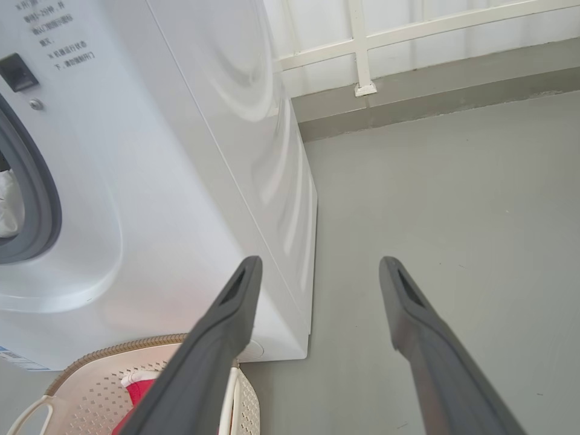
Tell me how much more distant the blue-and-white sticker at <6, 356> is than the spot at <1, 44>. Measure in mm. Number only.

358

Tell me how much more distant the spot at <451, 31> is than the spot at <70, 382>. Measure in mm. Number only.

640

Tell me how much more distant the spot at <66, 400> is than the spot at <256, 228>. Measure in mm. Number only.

81

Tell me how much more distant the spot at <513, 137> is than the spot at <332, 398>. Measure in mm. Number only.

342

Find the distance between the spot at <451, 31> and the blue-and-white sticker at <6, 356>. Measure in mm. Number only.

1534

